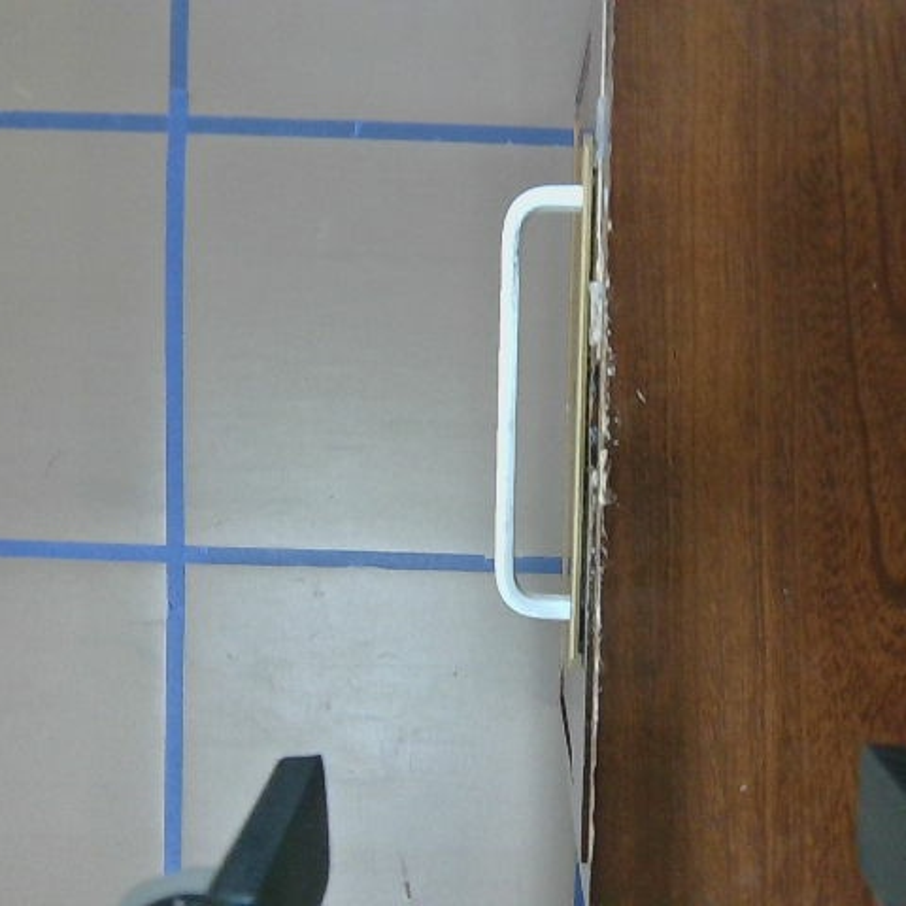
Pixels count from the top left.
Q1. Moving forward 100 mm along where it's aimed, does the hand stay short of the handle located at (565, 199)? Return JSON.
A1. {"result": true}

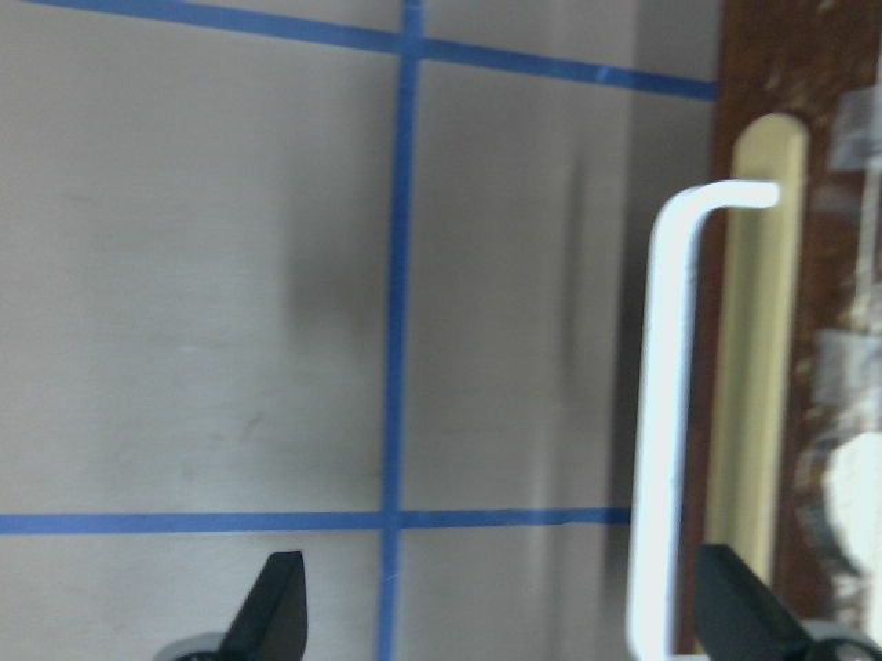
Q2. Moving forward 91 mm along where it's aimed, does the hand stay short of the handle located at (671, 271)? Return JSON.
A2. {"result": false}

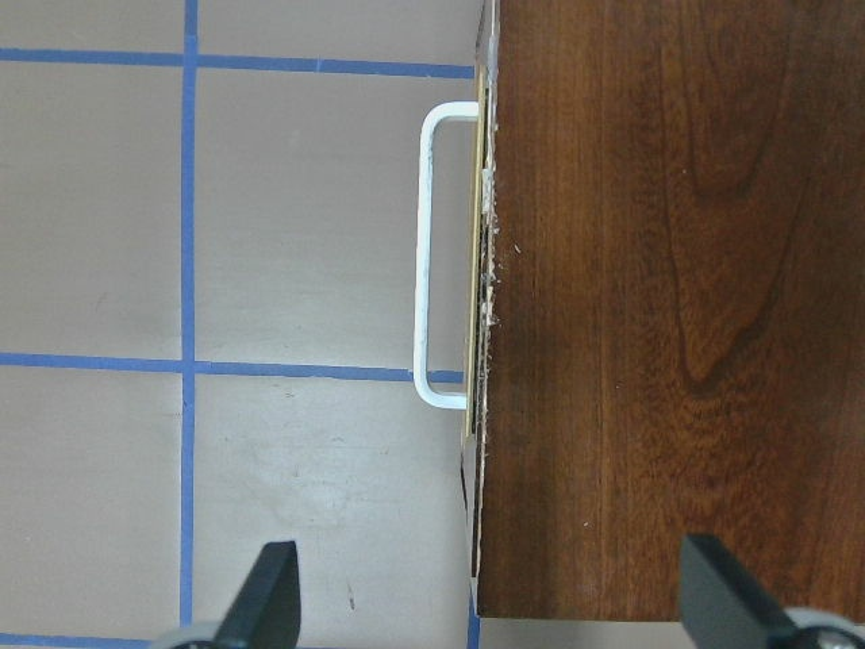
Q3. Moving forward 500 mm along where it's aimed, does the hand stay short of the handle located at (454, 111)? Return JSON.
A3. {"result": false}

